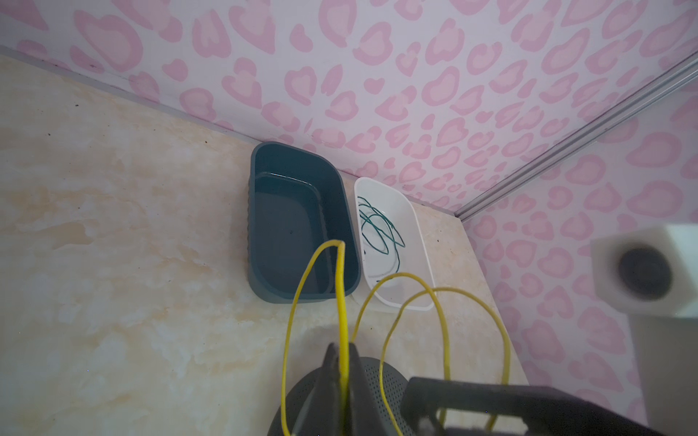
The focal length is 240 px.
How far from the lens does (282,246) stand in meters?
0.389

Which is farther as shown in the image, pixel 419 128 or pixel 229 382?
pixel 419 128

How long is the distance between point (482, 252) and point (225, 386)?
30.07 inches

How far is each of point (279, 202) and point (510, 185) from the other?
0.670m

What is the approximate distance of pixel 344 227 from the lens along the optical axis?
0.414 meters

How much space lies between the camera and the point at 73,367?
0.717 feet

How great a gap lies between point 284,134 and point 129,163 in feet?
0.857

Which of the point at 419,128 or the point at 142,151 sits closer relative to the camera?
the point at 142,151

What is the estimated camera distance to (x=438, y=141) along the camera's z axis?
576 mm

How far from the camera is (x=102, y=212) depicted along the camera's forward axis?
287mm

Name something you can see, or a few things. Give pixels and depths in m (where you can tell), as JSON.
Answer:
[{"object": "white tub", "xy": [409, 264], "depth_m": 0.500}, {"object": "yellow wire", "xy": [340, 302]}, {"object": "green cord", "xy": [377, 229]}, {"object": "empty dark tub", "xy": [288, 160], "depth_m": 0.434}]

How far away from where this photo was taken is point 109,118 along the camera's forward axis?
34.5 cm

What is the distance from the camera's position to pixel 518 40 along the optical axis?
0.421 m

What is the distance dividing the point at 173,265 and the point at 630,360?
0.841 meters

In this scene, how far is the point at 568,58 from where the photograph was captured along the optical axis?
0.456m

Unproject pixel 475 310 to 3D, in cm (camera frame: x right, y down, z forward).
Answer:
(33.0, 21.1, 59.2)

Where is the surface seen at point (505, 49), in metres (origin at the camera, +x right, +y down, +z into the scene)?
(0.292, -0.277, 0.430)
